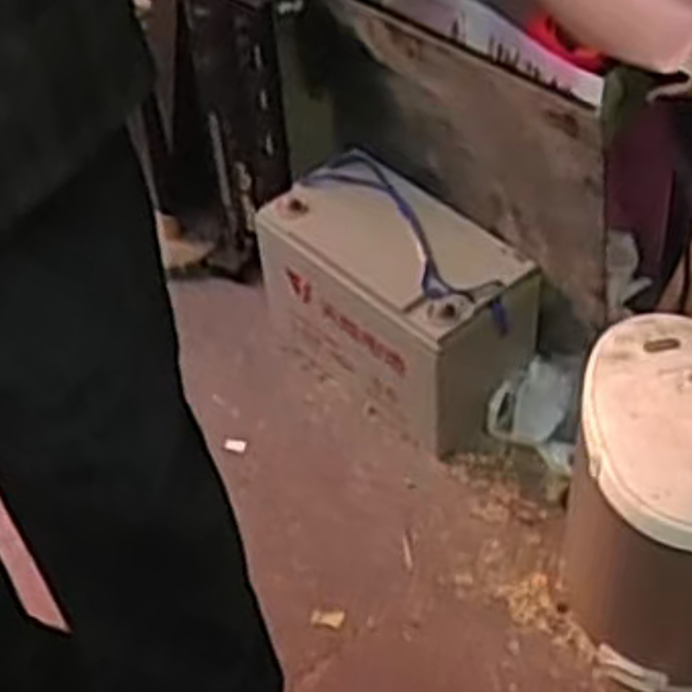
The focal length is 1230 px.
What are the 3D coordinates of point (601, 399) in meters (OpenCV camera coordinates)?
(0.253, 0.054, 1.212)

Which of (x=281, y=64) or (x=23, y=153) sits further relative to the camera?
(x=281, y=64)

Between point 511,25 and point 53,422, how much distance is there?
3.341ft

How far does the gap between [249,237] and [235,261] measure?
0.231 feet

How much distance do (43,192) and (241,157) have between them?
1.110 metres

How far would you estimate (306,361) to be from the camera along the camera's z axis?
169.6 centimetres

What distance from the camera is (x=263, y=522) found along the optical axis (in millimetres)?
1536

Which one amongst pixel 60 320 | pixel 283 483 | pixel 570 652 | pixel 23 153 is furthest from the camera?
pixel 283 483

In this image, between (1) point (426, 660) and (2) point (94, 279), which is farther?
(1) point (426, 660)

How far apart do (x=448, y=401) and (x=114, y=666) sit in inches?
25.33

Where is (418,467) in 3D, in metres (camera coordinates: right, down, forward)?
(0.093, 0.157, 1.579)

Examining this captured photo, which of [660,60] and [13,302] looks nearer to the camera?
[13,302]

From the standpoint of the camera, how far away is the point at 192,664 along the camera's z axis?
1.085 meters

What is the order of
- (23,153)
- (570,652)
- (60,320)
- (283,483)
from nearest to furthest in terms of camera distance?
(23,153)
(60,320)
(570,652)
(283,483)

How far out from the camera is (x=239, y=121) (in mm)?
1679

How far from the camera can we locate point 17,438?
0.785 metres

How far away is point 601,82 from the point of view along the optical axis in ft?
4.902

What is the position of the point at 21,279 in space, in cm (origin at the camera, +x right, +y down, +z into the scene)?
(-16.6, -3.3, 64.1)

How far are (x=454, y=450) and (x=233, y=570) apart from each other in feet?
2.029

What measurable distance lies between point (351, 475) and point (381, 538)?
0.112 metres

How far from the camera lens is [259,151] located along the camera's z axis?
66.90 inches

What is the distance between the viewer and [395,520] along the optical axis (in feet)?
5.008

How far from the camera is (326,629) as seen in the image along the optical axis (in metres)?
1.419
